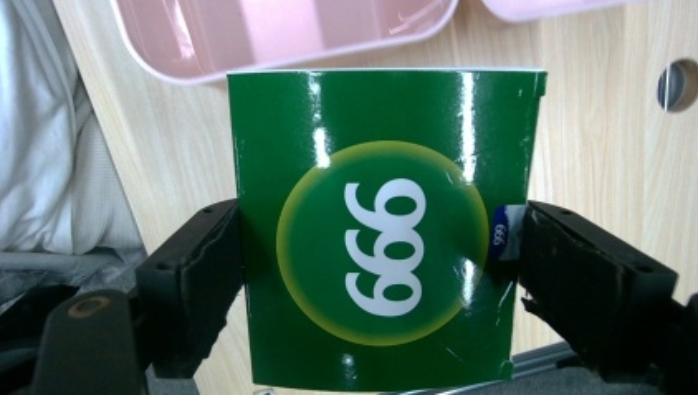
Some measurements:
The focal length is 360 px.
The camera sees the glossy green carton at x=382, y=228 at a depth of 8.7 cm.
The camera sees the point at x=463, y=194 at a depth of 8.6 cm.
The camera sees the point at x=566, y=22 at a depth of 31.3 cm.
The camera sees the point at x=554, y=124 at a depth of 33.4 cm.
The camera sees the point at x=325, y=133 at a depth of 8.3 cm.
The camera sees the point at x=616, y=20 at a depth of 32.0 cm.
